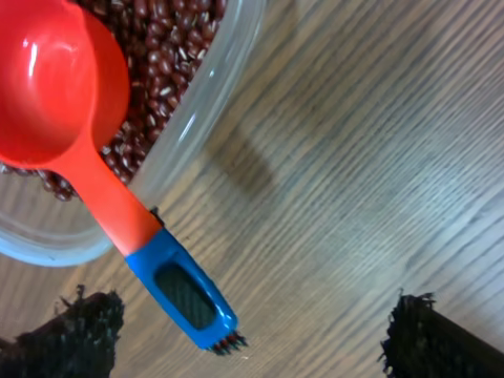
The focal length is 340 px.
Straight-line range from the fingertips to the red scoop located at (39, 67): 13.3 centimeters.
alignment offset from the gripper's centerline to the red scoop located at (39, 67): Left by 9.2 centimeters / up by 5.8 centimeters.
